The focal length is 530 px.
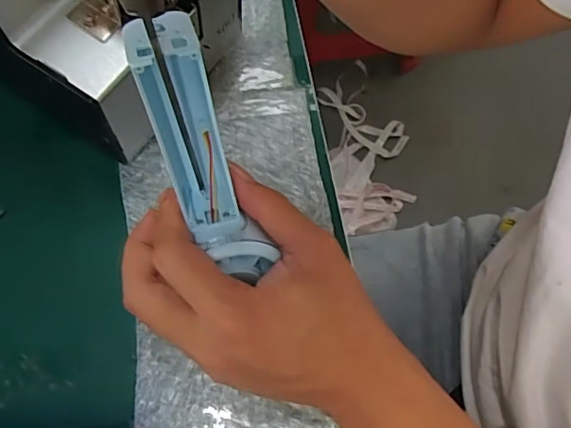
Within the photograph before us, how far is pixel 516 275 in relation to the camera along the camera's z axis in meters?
0.35

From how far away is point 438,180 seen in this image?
44.88 inches

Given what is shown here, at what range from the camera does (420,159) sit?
45.31 inches

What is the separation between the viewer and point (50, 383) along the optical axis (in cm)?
29.1

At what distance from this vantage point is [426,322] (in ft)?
1.51

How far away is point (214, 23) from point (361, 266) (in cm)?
25.8

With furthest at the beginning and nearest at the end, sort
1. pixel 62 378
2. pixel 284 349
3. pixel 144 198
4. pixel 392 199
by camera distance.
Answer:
pixel 392 199, pixel 144 198, pixel 62 378, pixel 284 349

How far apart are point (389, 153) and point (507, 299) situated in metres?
0.82

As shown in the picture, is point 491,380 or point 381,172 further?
point 381,172

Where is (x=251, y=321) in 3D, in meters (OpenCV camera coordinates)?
(-0.014, 0.046, 0.228)

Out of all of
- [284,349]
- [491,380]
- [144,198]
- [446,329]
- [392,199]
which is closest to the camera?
[284,349]

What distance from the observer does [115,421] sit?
0.942ft

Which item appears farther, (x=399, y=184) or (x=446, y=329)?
(x=399, y=184)

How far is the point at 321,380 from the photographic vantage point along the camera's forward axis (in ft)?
0.80

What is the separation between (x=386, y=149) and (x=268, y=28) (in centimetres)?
81.2

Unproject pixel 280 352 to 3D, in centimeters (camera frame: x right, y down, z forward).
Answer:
(-0.2, 6.1, 23.4)

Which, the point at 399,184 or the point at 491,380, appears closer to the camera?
the point at 491,380

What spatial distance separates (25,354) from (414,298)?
311 mm

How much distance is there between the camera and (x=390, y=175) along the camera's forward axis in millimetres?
1137

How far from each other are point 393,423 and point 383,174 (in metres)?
0.92

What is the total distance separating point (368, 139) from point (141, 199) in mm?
893

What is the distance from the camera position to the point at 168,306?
0.800 ft

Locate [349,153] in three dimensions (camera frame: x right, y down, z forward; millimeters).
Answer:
(139, -132, 1149)
